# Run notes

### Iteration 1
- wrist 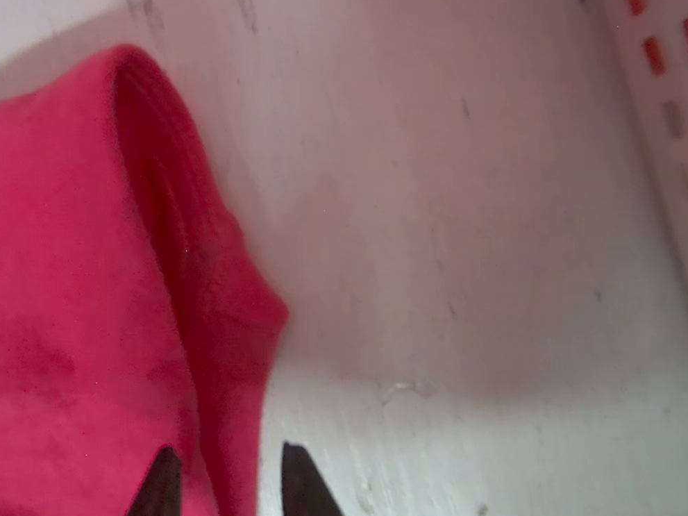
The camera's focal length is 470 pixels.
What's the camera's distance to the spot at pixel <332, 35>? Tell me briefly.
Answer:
10.9 centimeters or so.
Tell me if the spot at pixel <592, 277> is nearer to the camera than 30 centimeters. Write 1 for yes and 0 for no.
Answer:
1
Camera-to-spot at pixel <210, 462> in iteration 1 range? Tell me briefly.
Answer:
About 10.9 centimeters.
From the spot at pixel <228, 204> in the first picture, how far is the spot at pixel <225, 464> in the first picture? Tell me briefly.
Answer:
Roughly 5.7 centimeters.

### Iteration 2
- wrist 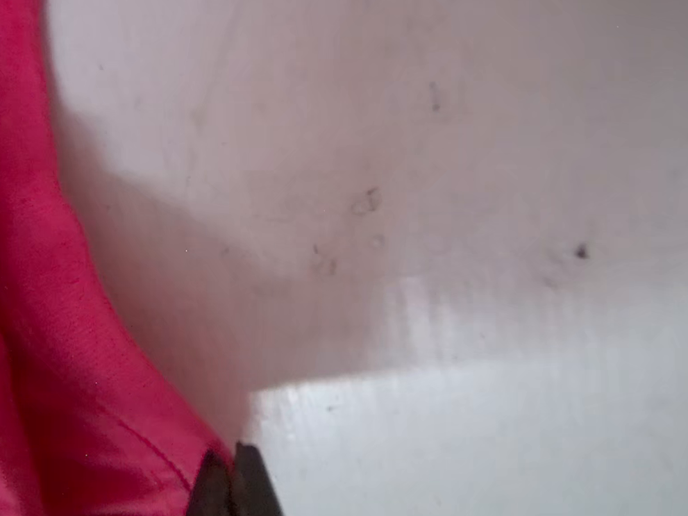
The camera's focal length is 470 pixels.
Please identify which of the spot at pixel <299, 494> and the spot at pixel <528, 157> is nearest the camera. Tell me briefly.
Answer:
The spot at pixel <528, 157>, by the look of it.
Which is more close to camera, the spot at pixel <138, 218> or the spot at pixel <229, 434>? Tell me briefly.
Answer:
The spot at pixel <138, 218> is nearer the lens.
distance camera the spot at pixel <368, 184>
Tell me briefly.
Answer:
The depth is 9.2 centimeters.
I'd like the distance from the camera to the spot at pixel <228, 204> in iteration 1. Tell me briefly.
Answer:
11.2 centimeters or so.
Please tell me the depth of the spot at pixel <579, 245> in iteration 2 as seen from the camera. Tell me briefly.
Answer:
The depth is 10.1 centimeters.
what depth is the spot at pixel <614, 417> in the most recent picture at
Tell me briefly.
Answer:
11.7 centimeters.
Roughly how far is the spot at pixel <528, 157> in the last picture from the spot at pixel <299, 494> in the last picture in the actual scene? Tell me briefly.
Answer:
Around 8.9 centimeters.
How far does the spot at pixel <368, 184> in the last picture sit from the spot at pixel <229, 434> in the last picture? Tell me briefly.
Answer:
Best guess: 6.6 centimeters.
